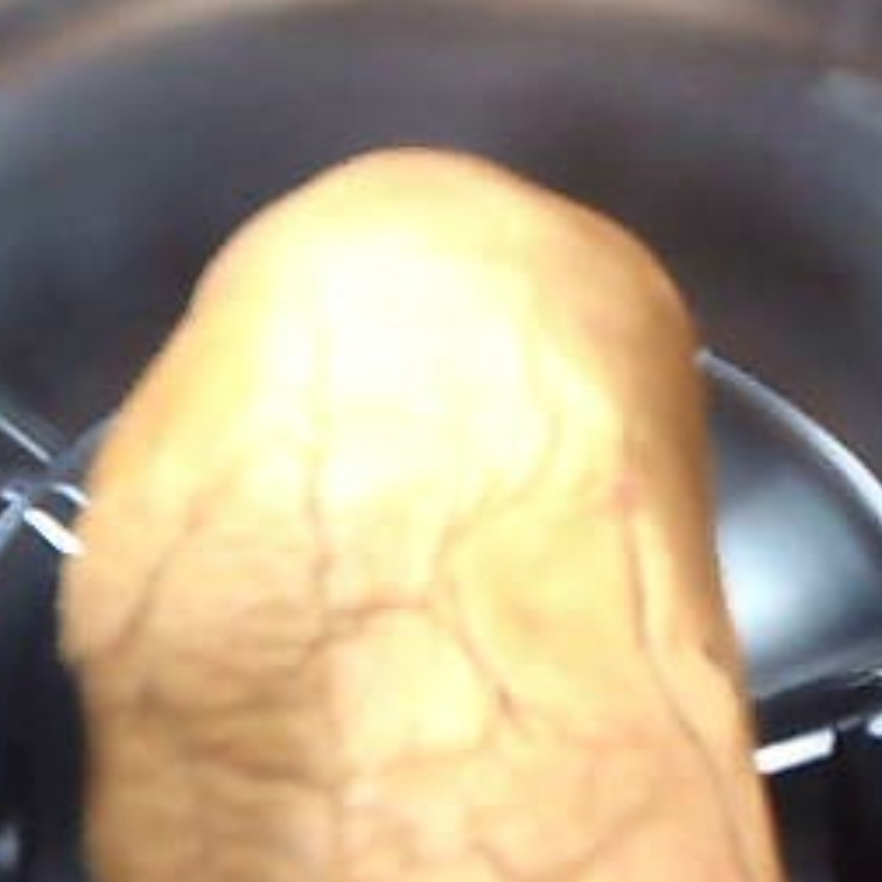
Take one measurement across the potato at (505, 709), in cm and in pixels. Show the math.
Real size: about 4.3 cm
Edges: (91, 776), (737, 672)
Apparent size = sqrt((737 - 91)^2 + (776 - 672)^2) = 654 px
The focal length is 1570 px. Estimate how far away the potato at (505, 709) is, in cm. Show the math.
Distance = focal length * real size / apparent size = 1570 * 4.3 / 654 = 10.3 cm
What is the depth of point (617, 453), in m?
0.10
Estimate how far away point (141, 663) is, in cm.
10.3
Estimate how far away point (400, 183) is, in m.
0.11
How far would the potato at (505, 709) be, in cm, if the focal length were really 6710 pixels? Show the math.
Distance = focal length * real size / apparent size = 6710 * 4.3 / 654 = 44.1 cm
